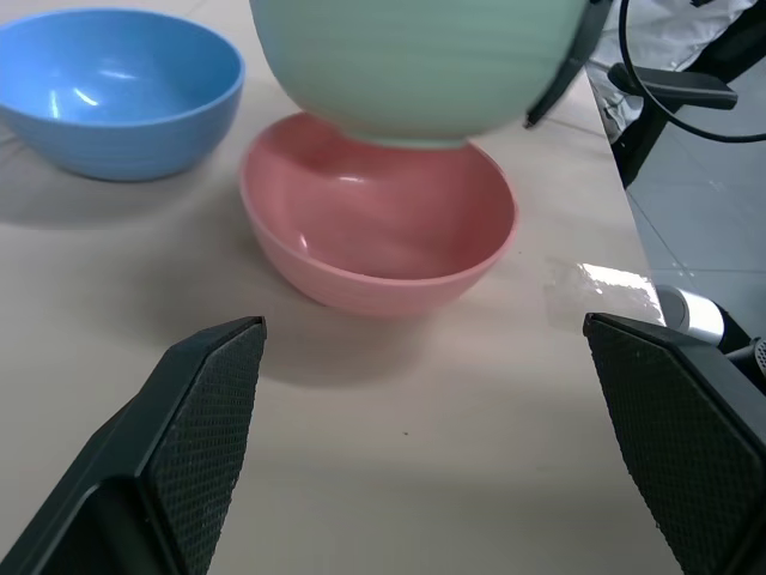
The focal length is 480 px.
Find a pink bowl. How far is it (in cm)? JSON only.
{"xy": [376, 230], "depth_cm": 26.2}
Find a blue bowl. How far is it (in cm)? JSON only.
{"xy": [117, 95], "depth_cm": 30.1}
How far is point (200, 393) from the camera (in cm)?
6.8
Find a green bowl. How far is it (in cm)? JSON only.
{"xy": [402, 72], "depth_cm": 16.8}
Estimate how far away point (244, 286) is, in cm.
23.0
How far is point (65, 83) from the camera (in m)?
0.29
